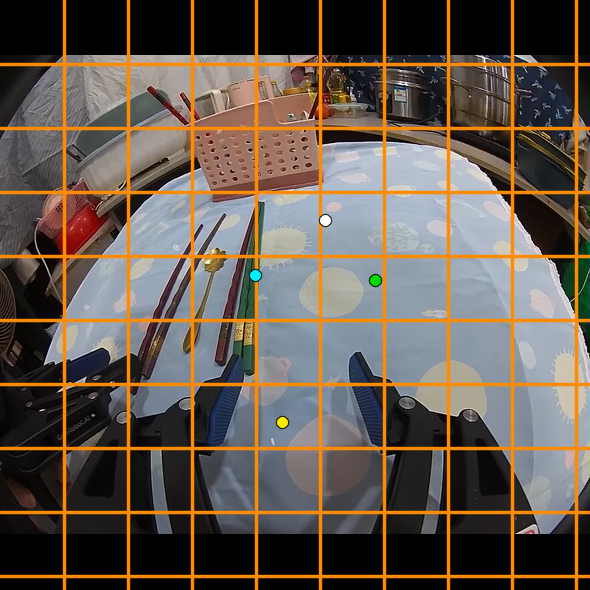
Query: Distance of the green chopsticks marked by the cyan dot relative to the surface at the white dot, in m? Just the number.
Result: 0.106
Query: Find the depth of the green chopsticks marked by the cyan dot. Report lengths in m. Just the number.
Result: 0.203
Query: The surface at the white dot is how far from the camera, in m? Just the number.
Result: 0.243
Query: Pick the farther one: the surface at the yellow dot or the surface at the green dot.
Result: surface at the green dot
